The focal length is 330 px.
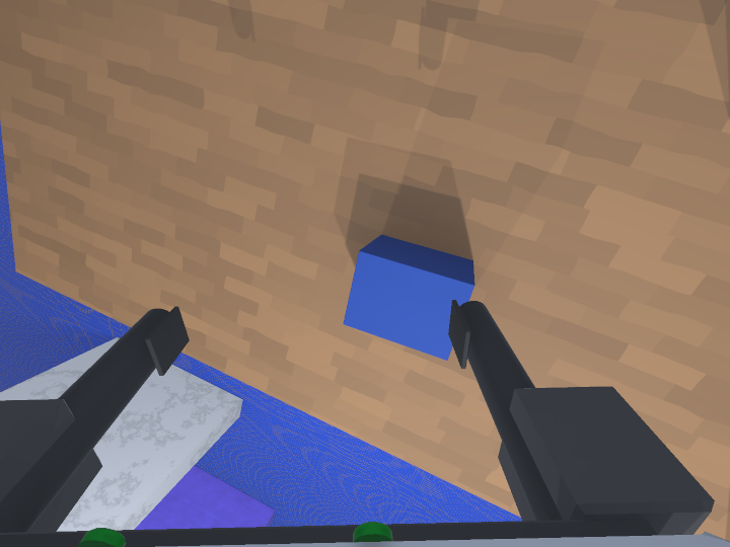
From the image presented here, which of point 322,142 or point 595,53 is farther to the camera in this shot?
point 322,142

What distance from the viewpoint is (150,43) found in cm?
26.5

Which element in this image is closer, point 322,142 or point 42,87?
point 322,142

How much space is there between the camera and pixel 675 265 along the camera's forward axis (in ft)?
0.678

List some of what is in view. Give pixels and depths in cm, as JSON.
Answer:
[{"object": "block", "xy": [408, 294], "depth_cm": 20.1}]

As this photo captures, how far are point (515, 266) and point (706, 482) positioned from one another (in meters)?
0.206

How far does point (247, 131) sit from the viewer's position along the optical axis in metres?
0.262

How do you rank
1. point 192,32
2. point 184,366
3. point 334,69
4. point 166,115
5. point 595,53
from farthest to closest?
point 184,366, point 166,115, point 192,32, point 334,69, point 595,53

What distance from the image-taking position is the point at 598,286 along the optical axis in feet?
0.729

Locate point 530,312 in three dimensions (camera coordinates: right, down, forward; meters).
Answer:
(0.119, 0.028, 0.239)

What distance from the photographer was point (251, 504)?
5.607 ft

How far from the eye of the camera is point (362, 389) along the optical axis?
0.985 feet

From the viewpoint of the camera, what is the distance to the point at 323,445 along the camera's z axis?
150.0cm

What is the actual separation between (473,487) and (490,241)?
0.725 ft

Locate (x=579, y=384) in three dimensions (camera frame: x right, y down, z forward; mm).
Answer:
(156, 81, 244)

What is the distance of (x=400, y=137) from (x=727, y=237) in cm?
20.4

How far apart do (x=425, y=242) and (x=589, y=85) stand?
13.3cm

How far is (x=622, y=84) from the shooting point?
0.190m
